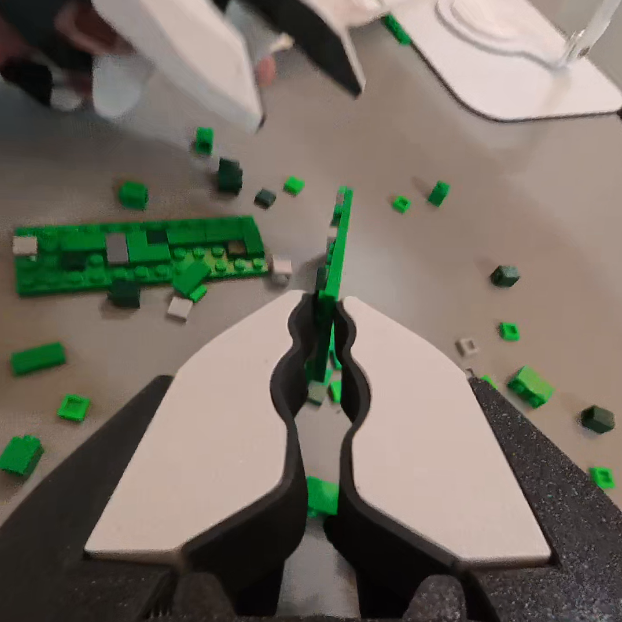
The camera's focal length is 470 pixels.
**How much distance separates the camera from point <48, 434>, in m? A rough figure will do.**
0.15 m

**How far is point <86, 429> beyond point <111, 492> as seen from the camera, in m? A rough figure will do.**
0.09 m

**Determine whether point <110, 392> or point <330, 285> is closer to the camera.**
Point <330, 285>

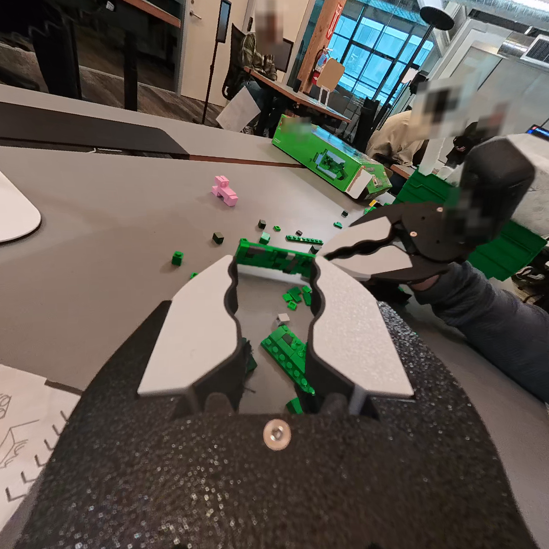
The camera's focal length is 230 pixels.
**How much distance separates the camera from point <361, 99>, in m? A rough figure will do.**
4.98 m

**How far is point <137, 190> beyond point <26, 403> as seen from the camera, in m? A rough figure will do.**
0.17 m

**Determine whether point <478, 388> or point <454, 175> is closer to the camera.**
Point <478, 388>

